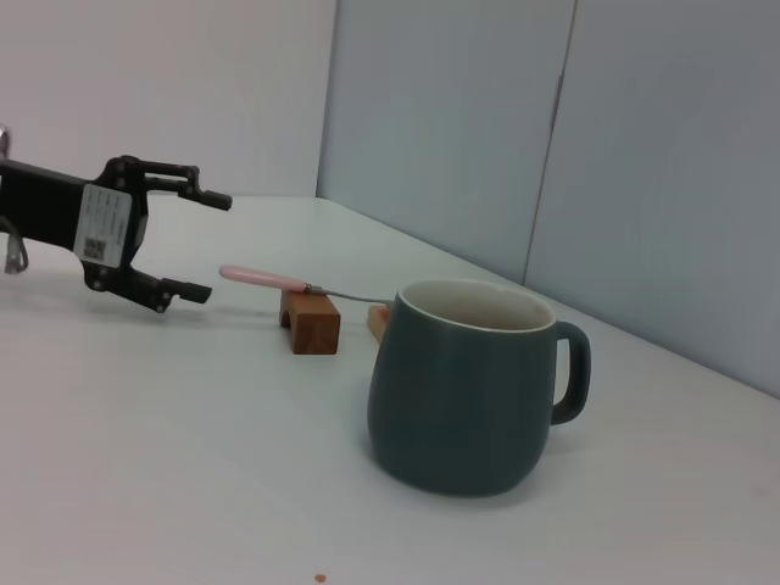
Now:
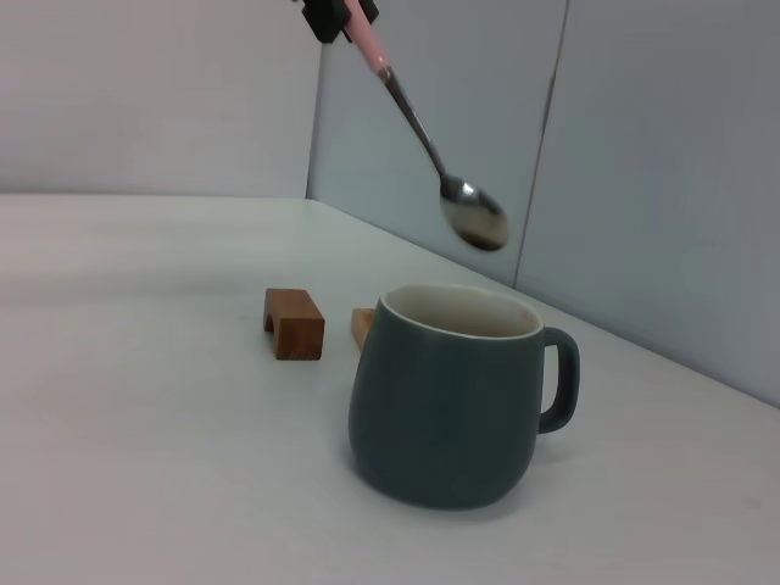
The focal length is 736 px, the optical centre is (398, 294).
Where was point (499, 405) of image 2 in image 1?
[513, 395]
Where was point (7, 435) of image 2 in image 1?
[38, 425]
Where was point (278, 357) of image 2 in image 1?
[295, 351]
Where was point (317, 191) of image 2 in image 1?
[327, 190]
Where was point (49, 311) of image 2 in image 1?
[72, 307]
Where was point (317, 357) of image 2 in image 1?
[333, 352]
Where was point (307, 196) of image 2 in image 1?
[317, 195]
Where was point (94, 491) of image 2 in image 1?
[124, 478]
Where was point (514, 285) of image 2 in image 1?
[523, 282]
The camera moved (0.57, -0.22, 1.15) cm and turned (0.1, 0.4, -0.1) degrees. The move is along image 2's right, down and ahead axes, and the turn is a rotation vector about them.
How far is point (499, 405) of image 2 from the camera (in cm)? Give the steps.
Same point in image 1: (513, 395)
Lens distortion: small
Corrected for the turn = (513, 395) rotated by (-0.1, -0.4, 0.1) degrees = (508, 396)
Disparity in x = 508 - 499 = 9 px, too small to triangulate
Depth by eye ≈ 32.7 cm
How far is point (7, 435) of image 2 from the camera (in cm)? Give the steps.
Same point in image 1: (38, 425)
Lens distortion: small
Corrected for the turn = (38, 425) rotated by (-0.1, -0.4, 0.1) degrees = (31, 426)
Disparity in x = 31 - 7 = 24 px
Pixels from centre = 31 - 398 = -367 px
Depth = (focal length × move right - pixels from centre × move ahead) / disparity = (736 × 0.57 - (-367) × 1.15) / 24 = (419.52 - (-422.05)) / 24 = 841.57 / 24 = 35.1 cm
